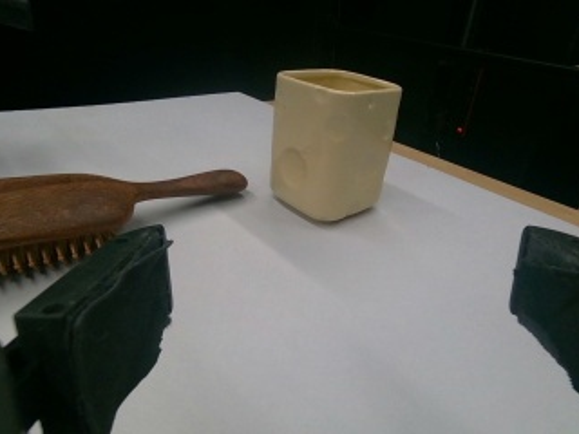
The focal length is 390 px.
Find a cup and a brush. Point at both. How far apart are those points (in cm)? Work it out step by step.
Cup: at (332, 141), depth ≈ 28.8 cm
Brush: at (31, 216), depth ≈ 22.8 cm
Difference across the image ≈ 18.7 cm
Depth difference = 28.8 − 22.8 = 6.0 cm
Total distance = √(difference across the image² + depth difference²) = √(18.7² + 6.0²) = 19.6 cm
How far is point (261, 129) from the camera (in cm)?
53.9
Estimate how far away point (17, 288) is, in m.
0.230
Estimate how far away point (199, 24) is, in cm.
84.5
